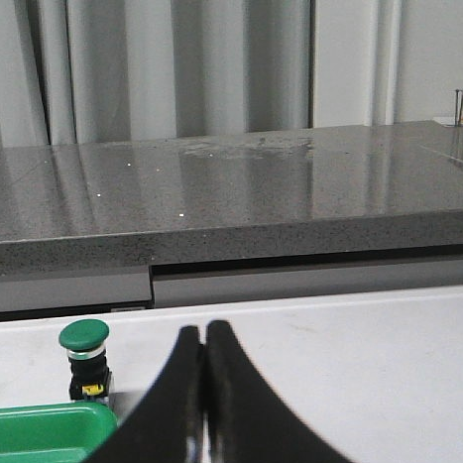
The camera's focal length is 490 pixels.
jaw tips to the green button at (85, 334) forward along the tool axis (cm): 23
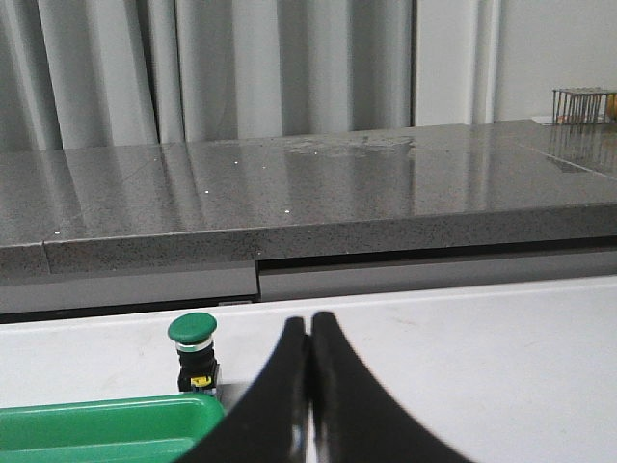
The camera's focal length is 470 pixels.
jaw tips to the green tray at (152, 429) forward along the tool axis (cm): 19
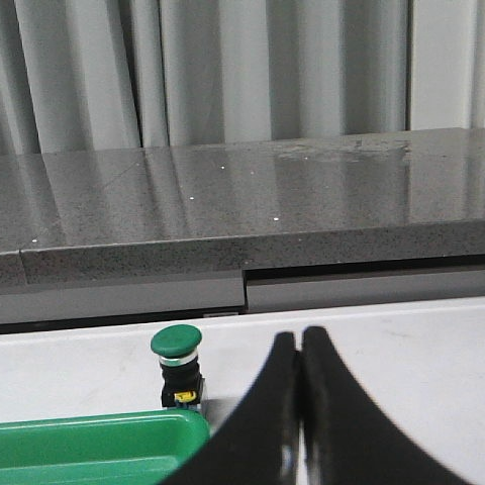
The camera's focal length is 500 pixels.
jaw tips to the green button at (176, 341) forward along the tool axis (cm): 23
